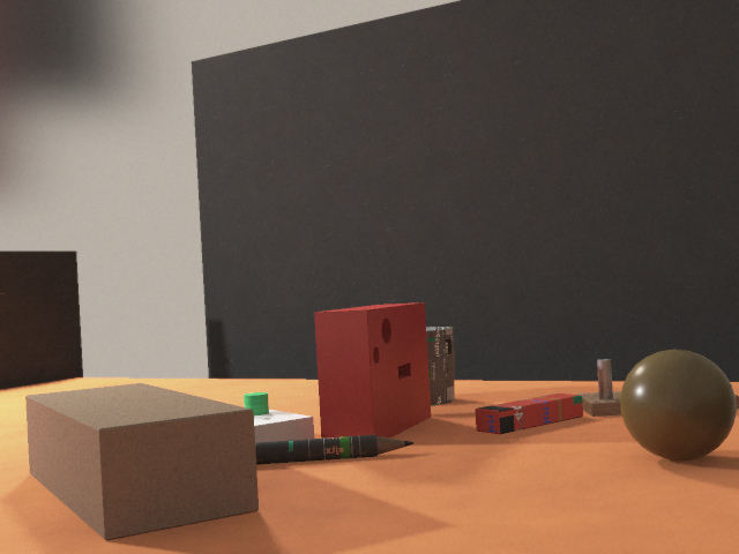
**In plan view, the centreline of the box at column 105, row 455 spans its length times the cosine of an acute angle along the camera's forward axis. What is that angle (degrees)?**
31

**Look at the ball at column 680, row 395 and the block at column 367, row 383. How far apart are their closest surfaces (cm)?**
15.1

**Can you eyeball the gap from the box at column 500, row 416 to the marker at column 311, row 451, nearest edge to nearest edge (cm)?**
7.3

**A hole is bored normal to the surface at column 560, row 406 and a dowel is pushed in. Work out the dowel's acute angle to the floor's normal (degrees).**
89

